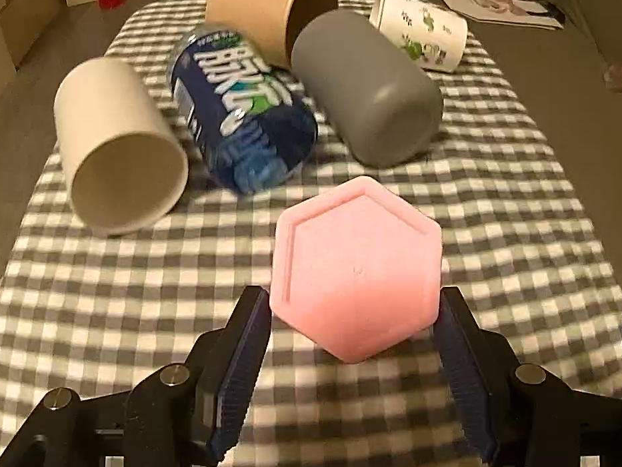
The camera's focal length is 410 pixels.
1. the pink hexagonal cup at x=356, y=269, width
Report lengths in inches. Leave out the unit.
2.0
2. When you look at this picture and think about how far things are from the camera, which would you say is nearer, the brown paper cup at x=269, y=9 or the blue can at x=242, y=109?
blue can
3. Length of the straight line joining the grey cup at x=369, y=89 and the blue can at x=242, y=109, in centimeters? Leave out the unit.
7.7
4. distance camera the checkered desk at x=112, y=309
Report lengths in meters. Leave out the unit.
0.185
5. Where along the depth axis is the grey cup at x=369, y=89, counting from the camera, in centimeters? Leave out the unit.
23.5
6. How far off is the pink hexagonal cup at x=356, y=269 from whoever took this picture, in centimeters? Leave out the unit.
10.9
